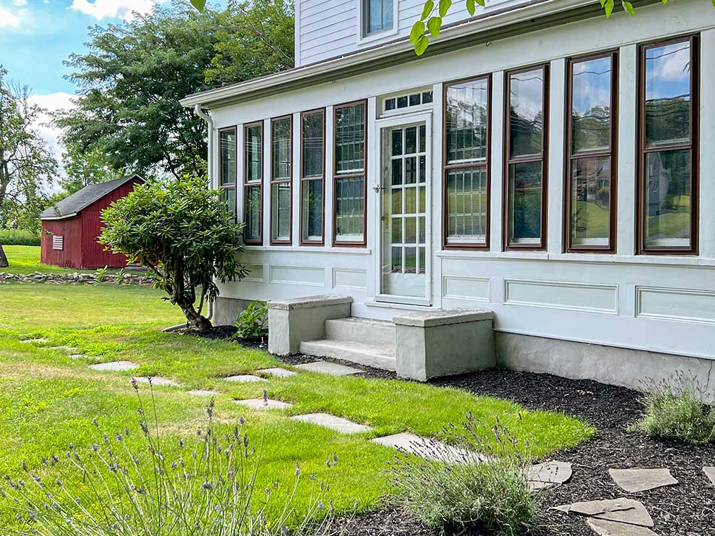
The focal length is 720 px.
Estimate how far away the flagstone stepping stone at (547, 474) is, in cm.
414.8
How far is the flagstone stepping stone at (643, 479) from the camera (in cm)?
409.8
